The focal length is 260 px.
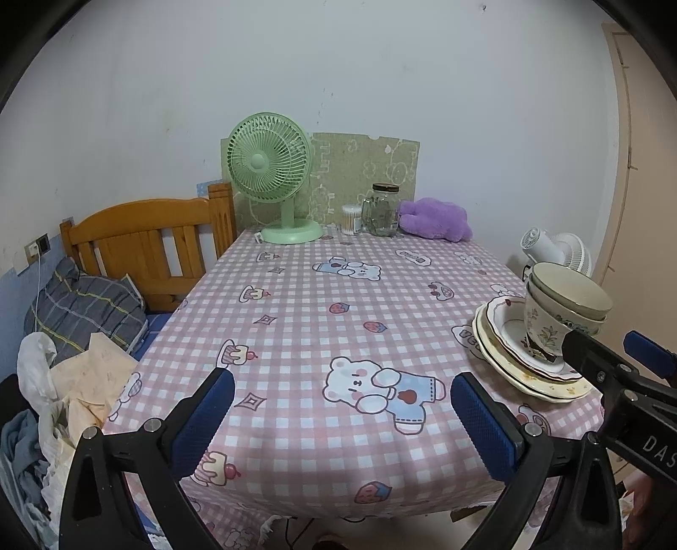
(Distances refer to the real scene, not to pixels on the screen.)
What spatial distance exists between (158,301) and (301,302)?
81.6cm

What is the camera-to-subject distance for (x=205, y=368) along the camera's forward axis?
27.5cm

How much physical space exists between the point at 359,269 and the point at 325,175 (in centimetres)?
36.2

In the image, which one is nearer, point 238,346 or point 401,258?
point 238,346

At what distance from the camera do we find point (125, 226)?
2.261 feet

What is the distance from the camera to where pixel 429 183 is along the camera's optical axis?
718 mm

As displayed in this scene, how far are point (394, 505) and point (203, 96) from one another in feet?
3.209

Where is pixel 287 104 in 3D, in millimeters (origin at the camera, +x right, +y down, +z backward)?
(-150, -539, -579)

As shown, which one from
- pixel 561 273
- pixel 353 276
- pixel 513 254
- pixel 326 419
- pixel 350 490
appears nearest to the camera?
pixel 350 490

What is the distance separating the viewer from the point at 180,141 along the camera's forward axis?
595 millimetres

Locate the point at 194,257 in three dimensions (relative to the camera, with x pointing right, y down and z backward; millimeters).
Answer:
(-500, -131, -783)

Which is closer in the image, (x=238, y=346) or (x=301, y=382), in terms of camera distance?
(x=301, y=382)

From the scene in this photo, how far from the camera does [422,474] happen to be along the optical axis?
0.180m

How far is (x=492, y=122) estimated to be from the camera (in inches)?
23.49

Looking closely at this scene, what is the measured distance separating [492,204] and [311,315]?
757mm

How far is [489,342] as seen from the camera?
0.269 metres

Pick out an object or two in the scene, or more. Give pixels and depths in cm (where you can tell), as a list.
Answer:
- small white tub (351, 219): 67.0 cm
- grey checked pillow (85, 309)

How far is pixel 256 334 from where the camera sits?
335 mm
